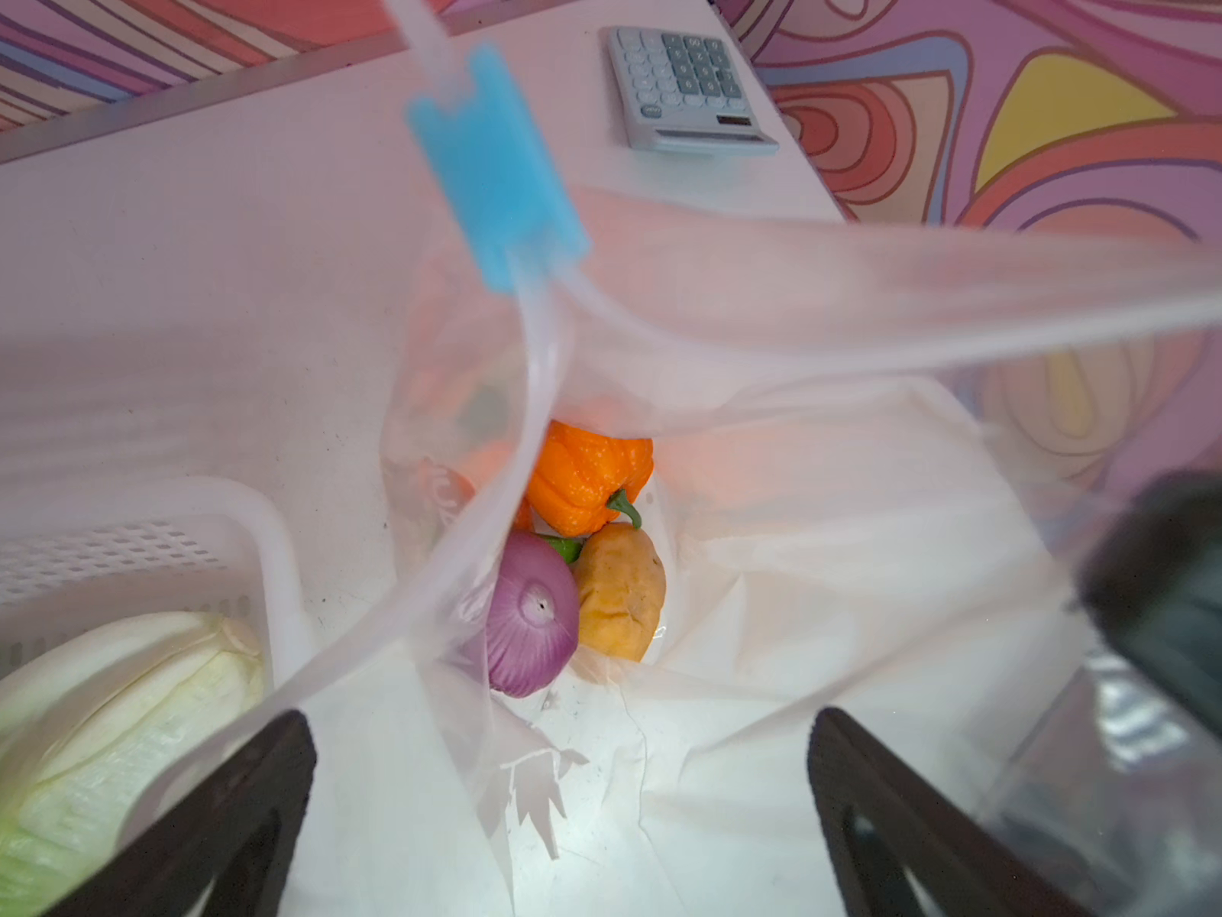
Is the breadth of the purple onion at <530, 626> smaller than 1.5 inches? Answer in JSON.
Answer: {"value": false}
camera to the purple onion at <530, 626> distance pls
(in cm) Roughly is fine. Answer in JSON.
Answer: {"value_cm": 26}
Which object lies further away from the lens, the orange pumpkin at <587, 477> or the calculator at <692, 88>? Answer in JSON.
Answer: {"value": "calculator"}
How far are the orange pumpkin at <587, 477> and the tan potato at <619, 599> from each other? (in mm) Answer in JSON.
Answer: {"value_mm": 70}
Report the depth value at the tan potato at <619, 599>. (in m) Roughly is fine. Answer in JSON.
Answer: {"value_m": 0.30}
